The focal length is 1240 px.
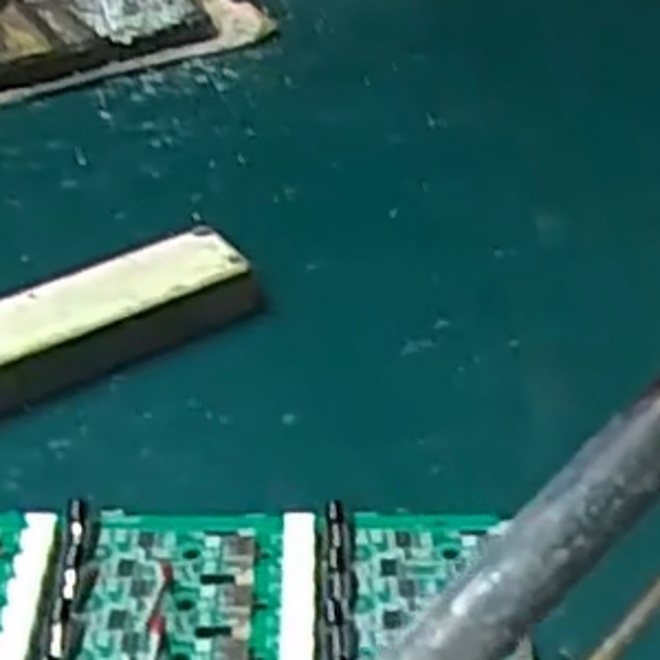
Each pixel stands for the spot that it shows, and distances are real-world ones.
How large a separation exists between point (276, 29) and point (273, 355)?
218 millimetres

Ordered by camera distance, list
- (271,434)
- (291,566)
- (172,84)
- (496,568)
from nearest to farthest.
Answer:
(496,568) < (291,566) < (271,434) < (172,84)

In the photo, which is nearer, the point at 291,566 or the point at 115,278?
the point at 291,566

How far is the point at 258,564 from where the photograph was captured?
29.9 cm

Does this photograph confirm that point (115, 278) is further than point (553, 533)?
Yes

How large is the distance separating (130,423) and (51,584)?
65 mm

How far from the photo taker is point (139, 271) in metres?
0.371

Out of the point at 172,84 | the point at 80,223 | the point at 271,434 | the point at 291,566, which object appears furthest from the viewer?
the point at 172,84

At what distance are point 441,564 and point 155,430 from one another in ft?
0.305

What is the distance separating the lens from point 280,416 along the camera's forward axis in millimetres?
348

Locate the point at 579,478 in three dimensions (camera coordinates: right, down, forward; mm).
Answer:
(35, 21, 175)

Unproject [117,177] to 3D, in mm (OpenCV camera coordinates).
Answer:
(-76, -55, 451)

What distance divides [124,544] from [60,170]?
192mm

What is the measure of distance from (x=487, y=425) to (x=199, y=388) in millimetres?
82

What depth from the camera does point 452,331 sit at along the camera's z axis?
38.0cm

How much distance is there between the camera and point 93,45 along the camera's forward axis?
500mm

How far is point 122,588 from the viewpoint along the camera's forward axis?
0.960 feet

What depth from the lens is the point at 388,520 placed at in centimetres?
31.0

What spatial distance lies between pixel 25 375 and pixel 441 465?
11.7 cm

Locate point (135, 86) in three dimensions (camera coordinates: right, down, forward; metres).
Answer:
(-0.077, -0.096, 0.500)

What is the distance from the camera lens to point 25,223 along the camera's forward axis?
42.9cm

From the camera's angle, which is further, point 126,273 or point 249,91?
point 249,91

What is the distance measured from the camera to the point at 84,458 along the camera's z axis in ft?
1.103
